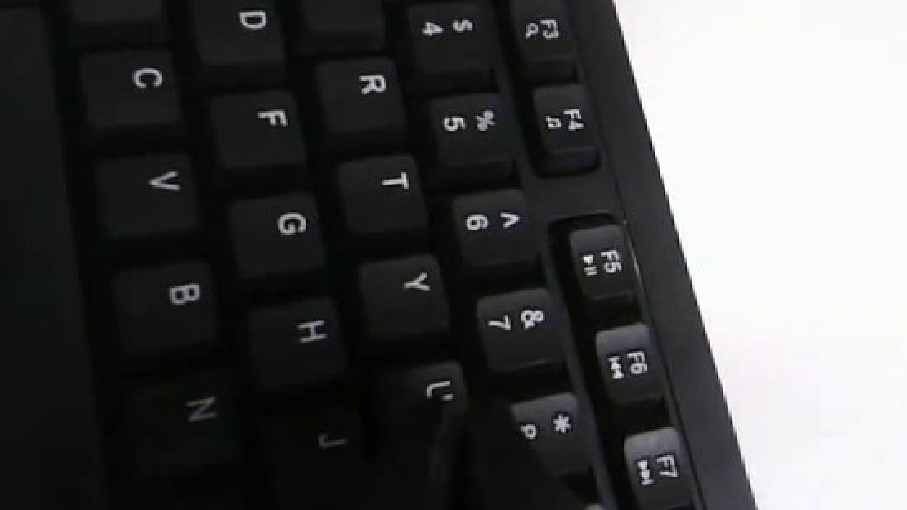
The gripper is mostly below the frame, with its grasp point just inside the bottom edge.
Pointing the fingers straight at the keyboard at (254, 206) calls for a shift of 0.034 m left and 0.036 m up.
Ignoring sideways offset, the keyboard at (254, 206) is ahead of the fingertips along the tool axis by 0.033 m.
